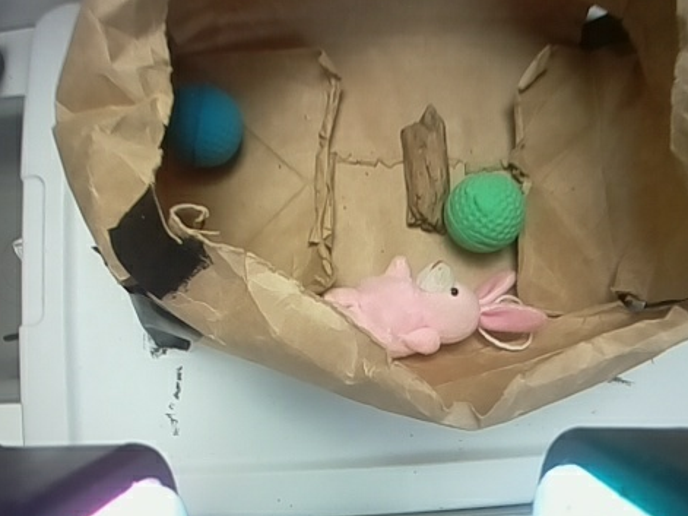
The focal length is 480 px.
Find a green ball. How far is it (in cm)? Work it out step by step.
Position in the image: (484, 212)
Opposite edges: (443, 212), (525, 212)
Size in pixels = 525 - 443 = 82 px
Physical size ≈ 3.9 cm
Depth = focal length · physical size / size in pixels = 480 · 3.9 / 82 = 22.8 cm
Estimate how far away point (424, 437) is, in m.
0.255
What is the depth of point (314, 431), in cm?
25.4
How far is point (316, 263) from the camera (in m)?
0.255
